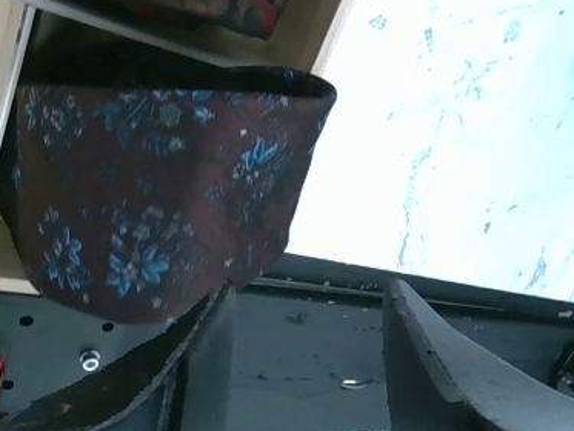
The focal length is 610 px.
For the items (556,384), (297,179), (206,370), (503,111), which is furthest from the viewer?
(556,384)

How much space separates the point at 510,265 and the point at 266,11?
315 millimetres

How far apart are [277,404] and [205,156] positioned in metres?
0.28

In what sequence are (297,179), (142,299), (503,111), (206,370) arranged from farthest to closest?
(503,111) > (297,179) > (142,299) > (206,370)

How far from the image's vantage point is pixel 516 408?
0.07m

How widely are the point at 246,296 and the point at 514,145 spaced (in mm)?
201

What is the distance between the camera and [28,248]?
207 millimetres

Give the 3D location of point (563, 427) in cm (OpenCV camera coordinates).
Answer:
(1.8, 1.4, 3.8)

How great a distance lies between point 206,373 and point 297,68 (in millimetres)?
180

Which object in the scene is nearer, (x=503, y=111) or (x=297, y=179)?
(x=297, y=179)

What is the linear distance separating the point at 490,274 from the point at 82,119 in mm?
352

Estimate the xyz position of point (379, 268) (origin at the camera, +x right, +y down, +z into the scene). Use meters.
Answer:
(0.062, 0.035, 0.399)

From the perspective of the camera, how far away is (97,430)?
0.202ft

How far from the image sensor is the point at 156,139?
0.18 metres

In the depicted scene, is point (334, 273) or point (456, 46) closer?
point (456, 46)

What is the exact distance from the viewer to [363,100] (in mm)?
329

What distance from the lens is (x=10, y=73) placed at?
209 mm

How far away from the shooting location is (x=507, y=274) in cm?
45.8

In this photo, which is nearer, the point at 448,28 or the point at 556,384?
the point at 448,28

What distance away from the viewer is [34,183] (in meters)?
0.19

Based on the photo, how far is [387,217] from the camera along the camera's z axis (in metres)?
0.38

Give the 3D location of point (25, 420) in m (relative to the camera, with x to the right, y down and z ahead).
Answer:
(-0.029, 0.023, 0.068)
